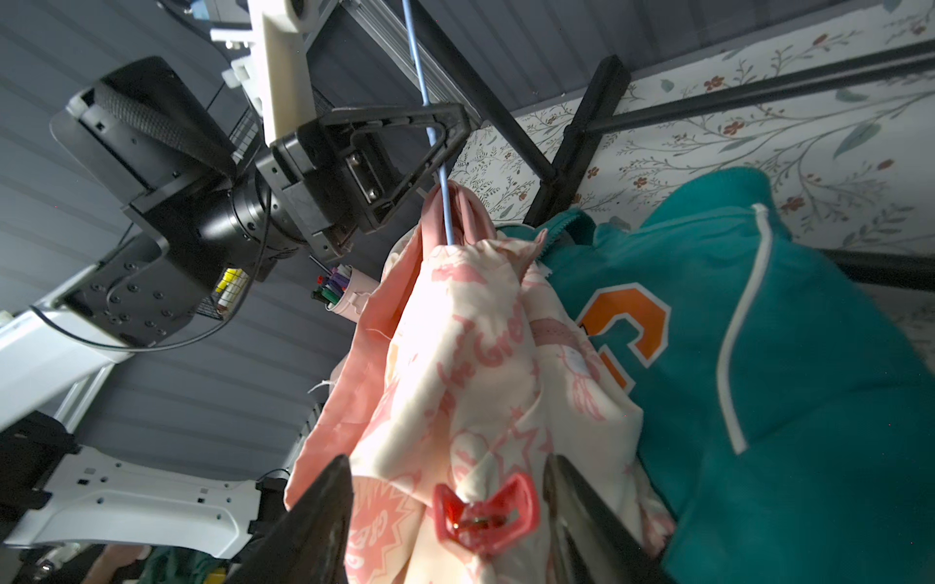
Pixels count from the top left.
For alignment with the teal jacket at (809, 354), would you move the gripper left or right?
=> right
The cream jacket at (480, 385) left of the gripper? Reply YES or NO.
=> NO.
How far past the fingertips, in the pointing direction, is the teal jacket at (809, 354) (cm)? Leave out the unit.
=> 4.3
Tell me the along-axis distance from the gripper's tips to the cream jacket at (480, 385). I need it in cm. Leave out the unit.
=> 3.8
